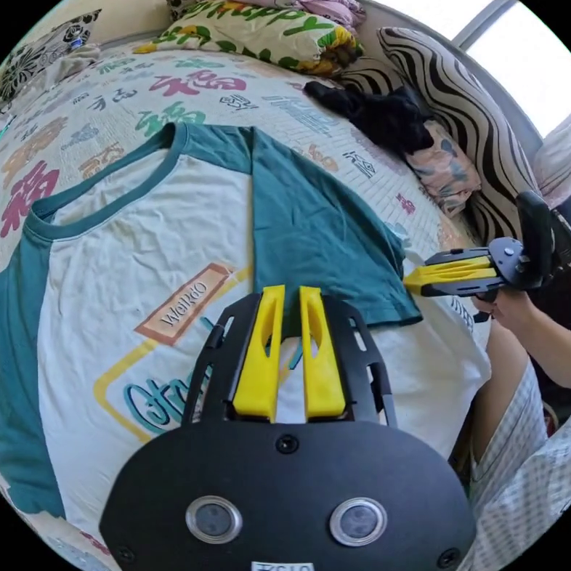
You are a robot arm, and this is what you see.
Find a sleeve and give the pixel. <325, 232>
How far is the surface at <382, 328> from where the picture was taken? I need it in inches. Approximately 8.2in.
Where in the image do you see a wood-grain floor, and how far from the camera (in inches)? I can't find the wood-grain floor in this picture.
